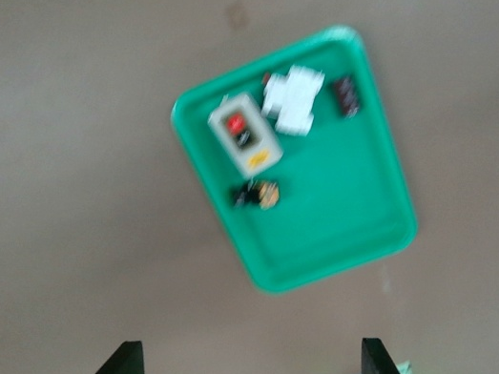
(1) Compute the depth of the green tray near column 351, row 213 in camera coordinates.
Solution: 567 mm
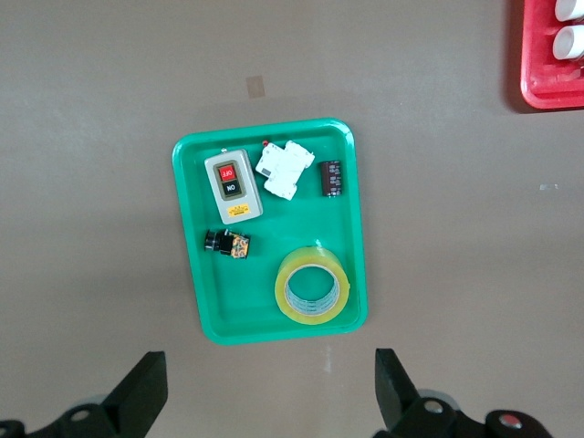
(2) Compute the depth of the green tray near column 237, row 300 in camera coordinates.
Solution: 579 mm
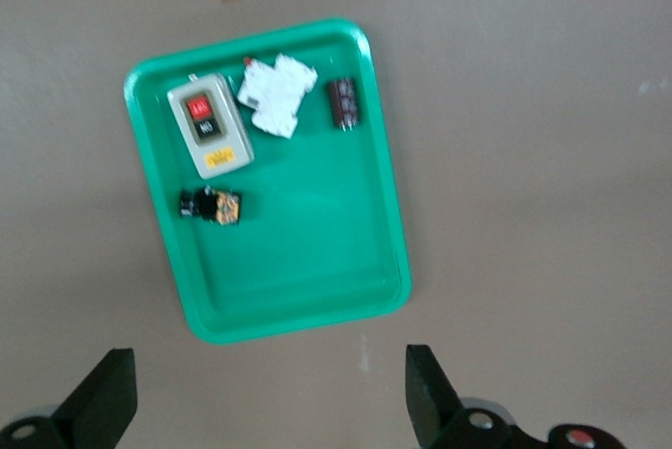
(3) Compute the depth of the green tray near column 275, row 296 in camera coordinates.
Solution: 554 mm
